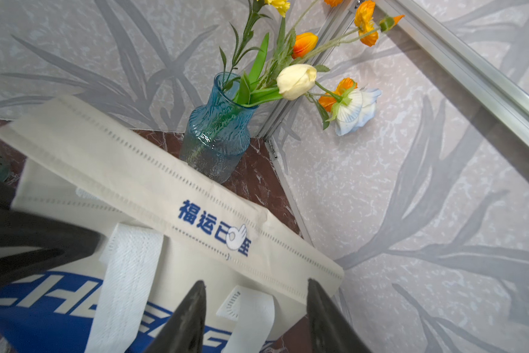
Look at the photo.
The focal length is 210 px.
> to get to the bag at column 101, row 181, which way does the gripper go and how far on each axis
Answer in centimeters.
left by 7.0 / up by 4.3 / forward by 1.8
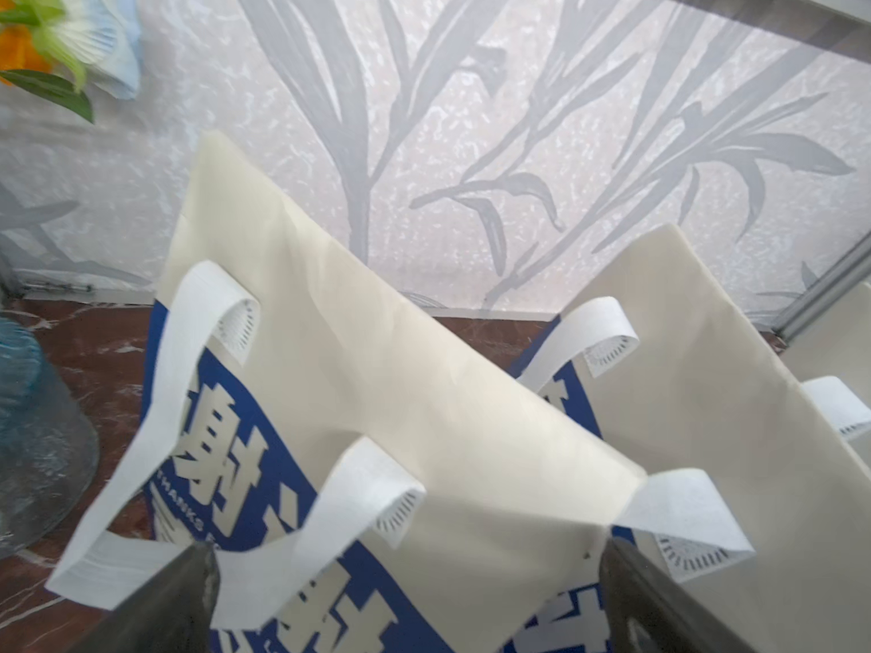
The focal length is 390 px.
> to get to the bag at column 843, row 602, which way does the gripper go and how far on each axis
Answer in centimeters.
right by 11.9 / down by 1.9 / forward by 0.1
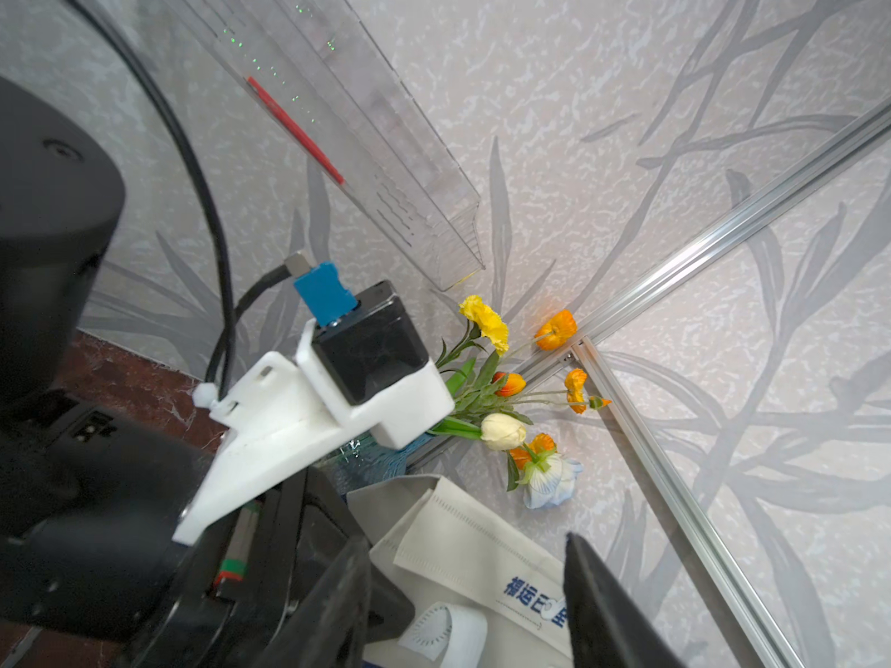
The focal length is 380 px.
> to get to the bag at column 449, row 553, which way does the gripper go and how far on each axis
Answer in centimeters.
left by 0.8 / down by 7.3 / forward by 5.0
